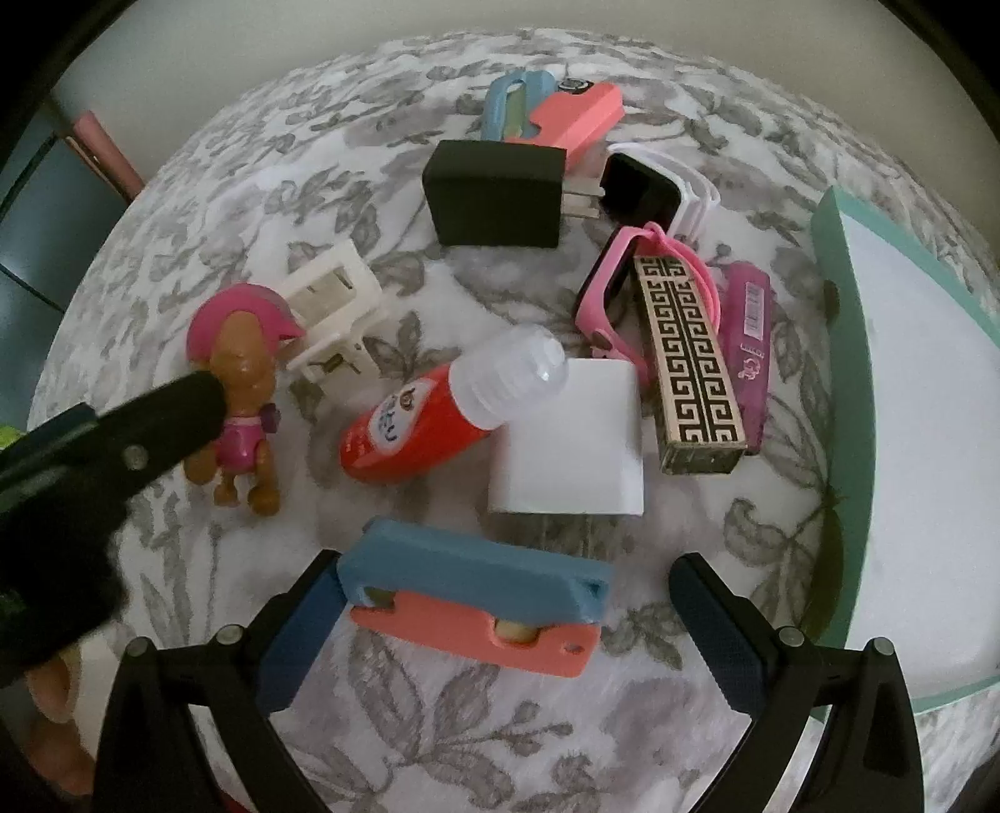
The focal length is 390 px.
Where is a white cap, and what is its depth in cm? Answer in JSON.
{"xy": [519, 368], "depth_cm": 8.1}
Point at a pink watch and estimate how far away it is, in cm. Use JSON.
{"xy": [630, 241], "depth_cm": 11.9}
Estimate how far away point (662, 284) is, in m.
0.110
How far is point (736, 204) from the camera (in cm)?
14.3
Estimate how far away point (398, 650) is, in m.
0.111
